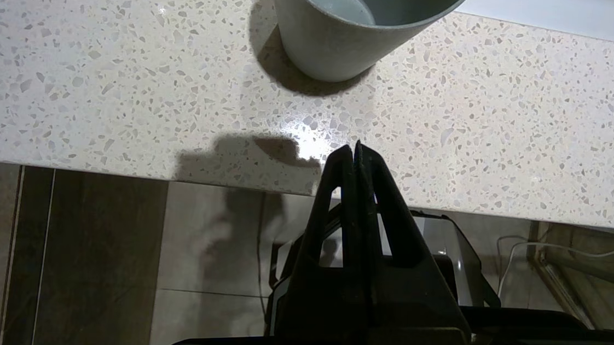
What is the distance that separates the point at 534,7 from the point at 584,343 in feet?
1.139

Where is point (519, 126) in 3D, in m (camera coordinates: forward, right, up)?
(0.229, 0.141, 0.031)

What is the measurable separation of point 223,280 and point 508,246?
907 millimetres

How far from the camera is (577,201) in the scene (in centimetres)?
23.2

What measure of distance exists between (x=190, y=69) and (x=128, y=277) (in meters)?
0.780

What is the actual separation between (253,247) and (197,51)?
3.054ft

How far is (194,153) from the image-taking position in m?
0.213

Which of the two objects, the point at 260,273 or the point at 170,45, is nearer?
the point at 170,45

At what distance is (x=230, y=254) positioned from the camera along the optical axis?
108.6cm

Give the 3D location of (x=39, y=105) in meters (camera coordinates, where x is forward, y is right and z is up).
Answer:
(0.206, -0.149, 0.038)

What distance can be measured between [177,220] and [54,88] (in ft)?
2.977

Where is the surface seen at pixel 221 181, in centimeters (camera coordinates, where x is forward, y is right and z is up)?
(21.4, -5.0, -0.6)

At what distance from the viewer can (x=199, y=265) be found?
3.556ft

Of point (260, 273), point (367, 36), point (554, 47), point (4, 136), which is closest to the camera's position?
point (367, 36)

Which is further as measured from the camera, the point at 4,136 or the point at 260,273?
the point at 260,273

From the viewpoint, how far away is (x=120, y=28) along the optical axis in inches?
8.23

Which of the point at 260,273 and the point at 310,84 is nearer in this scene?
the point at 310,84

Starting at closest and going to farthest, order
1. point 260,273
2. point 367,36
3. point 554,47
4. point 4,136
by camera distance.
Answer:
point 367,36 → point 4,136 → point 554,47 → point 260,273

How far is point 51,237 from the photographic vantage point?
1.707 feet

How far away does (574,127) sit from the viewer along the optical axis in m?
0.232

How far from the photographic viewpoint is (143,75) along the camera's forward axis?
0.210 meters

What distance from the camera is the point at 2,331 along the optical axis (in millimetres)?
455

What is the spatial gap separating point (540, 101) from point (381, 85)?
111 millimetres
